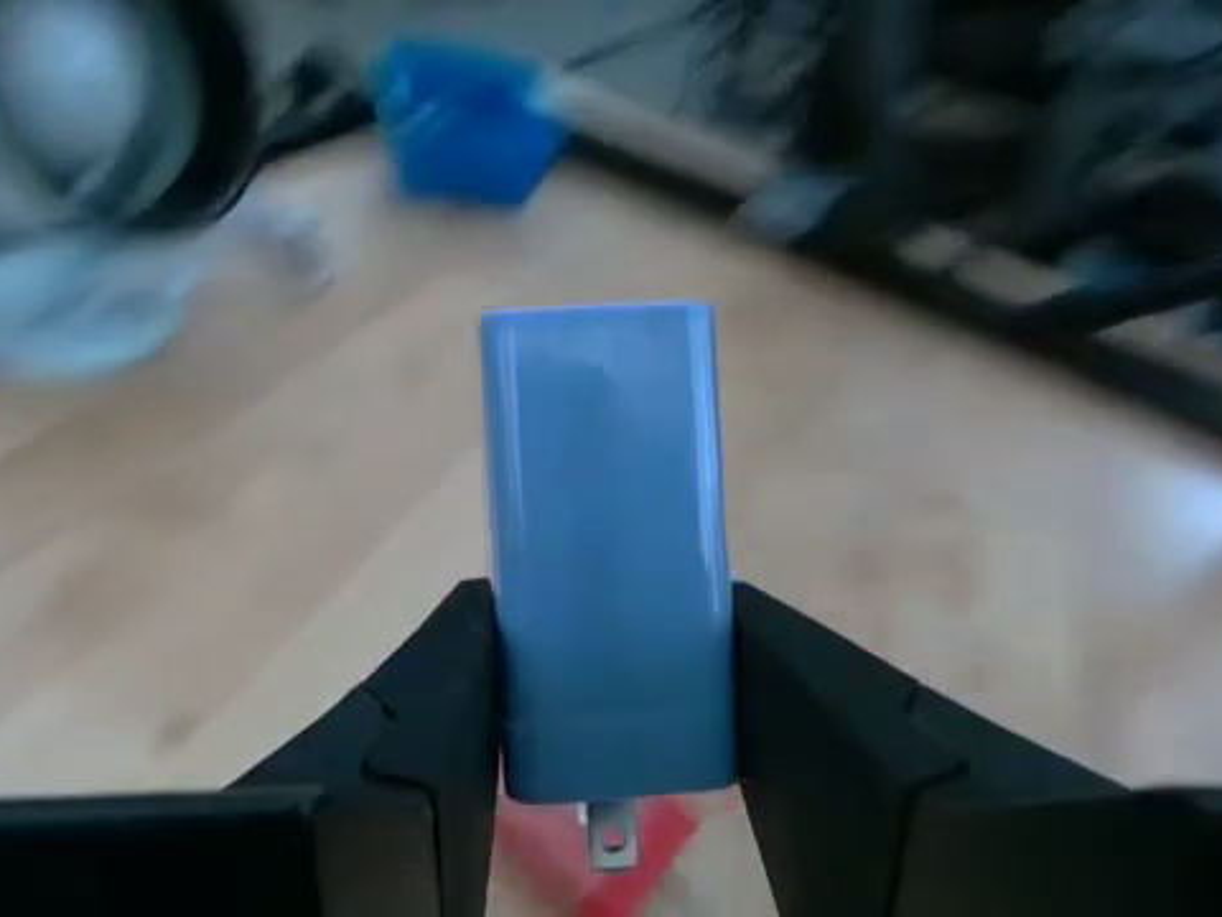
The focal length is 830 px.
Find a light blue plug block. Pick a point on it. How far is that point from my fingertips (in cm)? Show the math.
Where the fingertips would meet: pixel (604, 612), depth ≈ 11.0 cm
Light blue plug block: pixel (599, 370), depth ≈ 8.7 cm
Forward = object depth - fingertip depth = 8.7 - 11.0 = -2.3 cm
Right of the fingertips ≈ -0.3 cm
Down from the fingertips ≈ -2.9 cm
Straight-line distance = sqrt(forward^2 + right^2 + down^2) = sqrt((-2.3)^2 + (-0.3)^2 + (-2.9)^2) = 3.7 cm
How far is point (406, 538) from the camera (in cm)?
33.1
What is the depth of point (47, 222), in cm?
28.2
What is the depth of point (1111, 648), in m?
0.37
